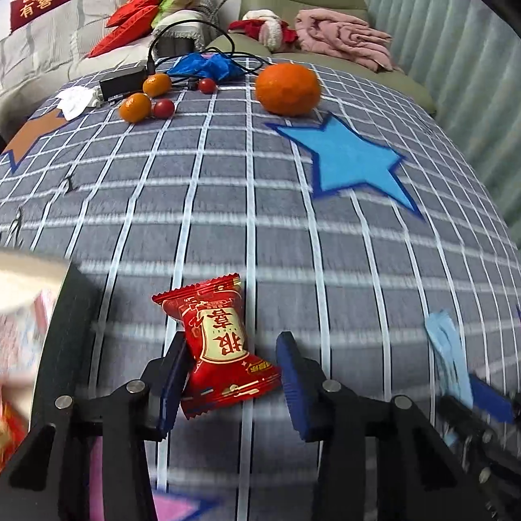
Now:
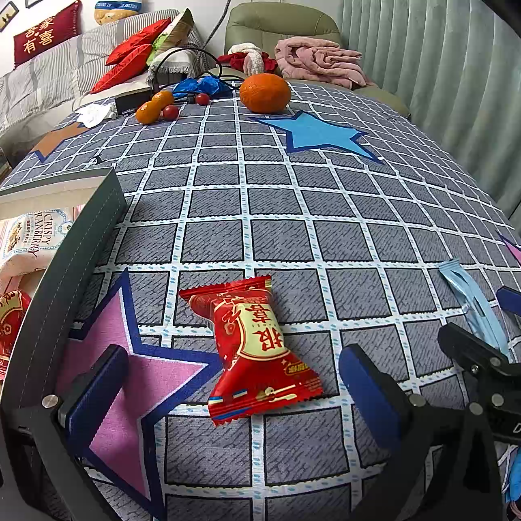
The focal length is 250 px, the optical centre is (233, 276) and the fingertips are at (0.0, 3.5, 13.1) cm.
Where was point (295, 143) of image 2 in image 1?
[323, 180]
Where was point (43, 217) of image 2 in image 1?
[4, 323]
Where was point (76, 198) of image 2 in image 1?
[42, 270]
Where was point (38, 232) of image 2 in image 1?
[3, 345]
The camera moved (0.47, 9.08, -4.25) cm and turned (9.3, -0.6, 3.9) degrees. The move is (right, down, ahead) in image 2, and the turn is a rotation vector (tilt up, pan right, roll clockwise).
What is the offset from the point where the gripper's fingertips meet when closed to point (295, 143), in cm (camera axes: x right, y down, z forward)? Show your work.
In image 1: (323, 180)
Lens distortion: too large to triangulate
Estimated depth ≈ 23.6 cm
Right of the camera ≈ 6.7 cm
Down from the camera ≈ -14.3 cm
From the fingertips = (right, down, depth) - fingertips = (6.7, -14.3, 23.6) - (0.0, 3.5, 13.1) = (6.7, -17.8, 10.5) cm
Between the fingers? no
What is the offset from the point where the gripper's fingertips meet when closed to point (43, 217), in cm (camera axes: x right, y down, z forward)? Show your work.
In image 1: (4, 323)
Lens distortion: too large to triangulate
Estimated depth ≈ 13.2 cm
Right of the camera ≈ -13.0 cm
Down from the camera ≈ -4.1 cm
From the fingertips = (right, down, depth) - fingertips = (-13.0, -4.1, 13.2) - (0.0, 3.5, 13.1) = (-13.0, -7.6, 0.1) cm
Between the fingers? no
